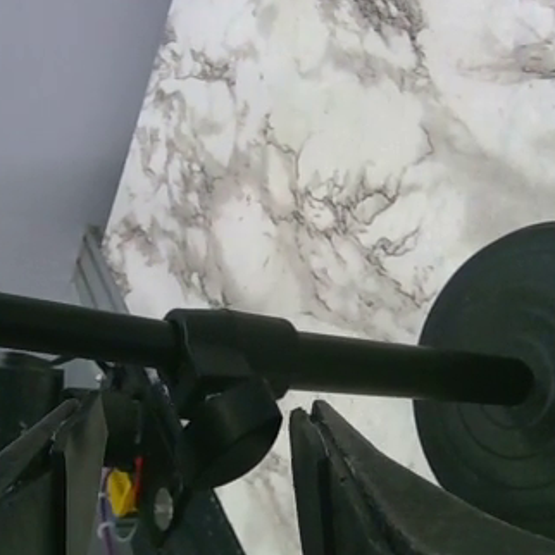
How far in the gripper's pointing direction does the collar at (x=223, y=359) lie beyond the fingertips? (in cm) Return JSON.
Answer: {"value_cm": 1.2}
